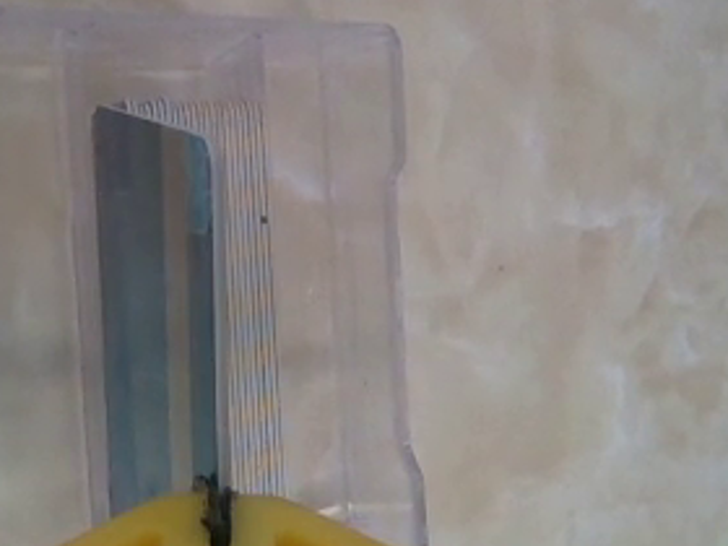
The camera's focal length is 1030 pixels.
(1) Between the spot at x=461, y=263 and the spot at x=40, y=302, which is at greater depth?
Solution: the spot at x=461, y=263
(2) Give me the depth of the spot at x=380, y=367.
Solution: approx. 0.237 meters
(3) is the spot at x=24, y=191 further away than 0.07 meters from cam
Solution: yep
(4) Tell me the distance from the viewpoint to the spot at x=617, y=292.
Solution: approx. 0.288 meters
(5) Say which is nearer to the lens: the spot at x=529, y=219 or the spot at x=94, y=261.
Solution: the spot at x=94, y=261
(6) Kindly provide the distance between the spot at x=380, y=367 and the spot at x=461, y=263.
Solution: approx. 0.034 meters
